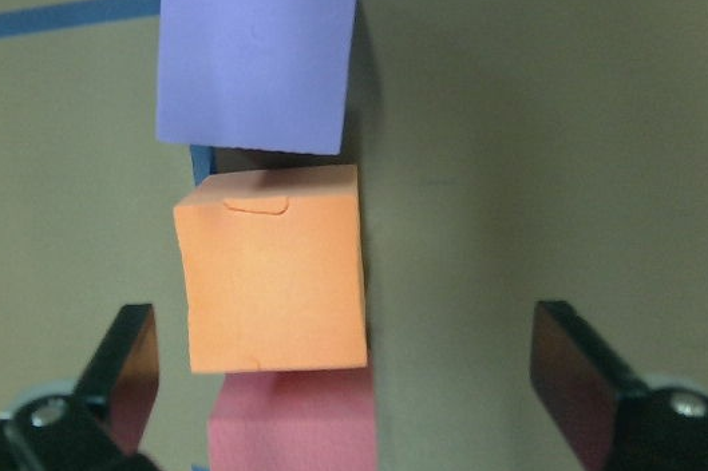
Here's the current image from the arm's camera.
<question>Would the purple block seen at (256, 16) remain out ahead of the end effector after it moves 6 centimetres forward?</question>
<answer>no</answer>
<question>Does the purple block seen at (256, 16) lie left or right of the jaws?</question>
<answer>Left, I think.</answer>
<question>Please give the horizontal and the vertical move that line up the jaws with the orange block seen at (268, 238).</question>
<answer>That's 2.2 centimetres to the left and 0.8 centimetres up.</answer>
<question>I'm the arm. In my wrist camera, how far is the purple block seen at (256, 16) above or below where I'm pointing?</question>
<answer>Move 7.5 centimetres up.</answer>
